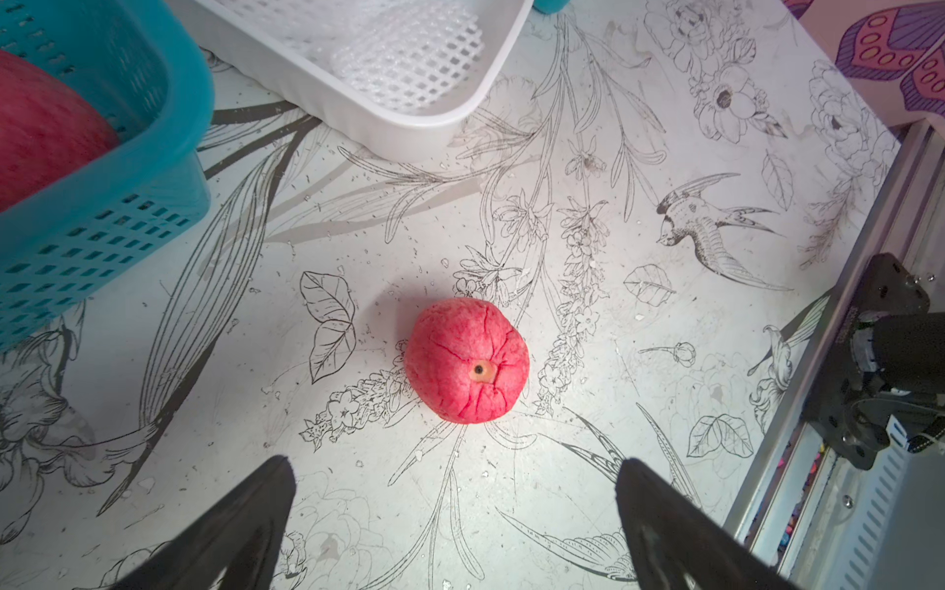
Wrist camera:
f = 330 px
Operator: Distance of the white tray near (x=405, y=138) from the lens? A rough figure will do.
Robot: 188mm.
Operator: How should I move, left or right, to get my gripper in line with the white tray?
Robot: Left.
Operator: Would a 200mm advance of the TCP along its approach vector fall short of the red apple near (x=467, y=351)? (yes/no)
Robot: No.
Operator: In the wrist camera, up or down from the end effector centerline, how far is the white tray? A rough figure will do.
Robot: 75mm up.
